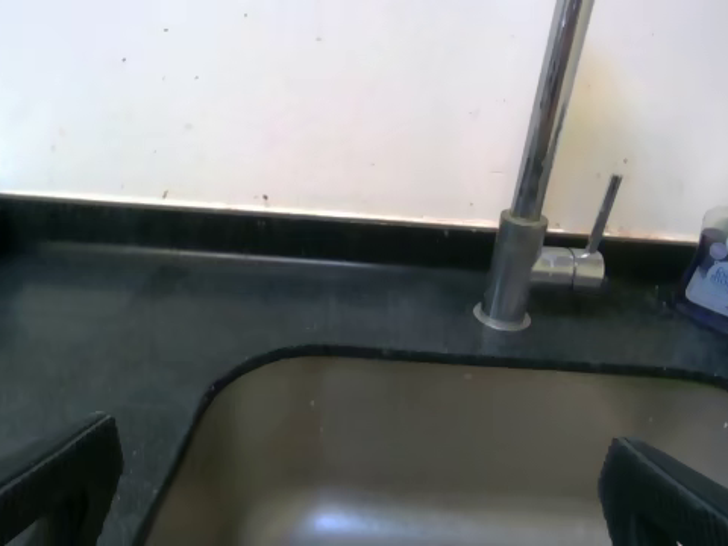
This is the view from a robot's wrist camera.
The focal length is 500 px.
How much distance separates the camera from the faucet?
About 38.9 cm.

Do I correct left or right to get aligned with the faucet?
Right.

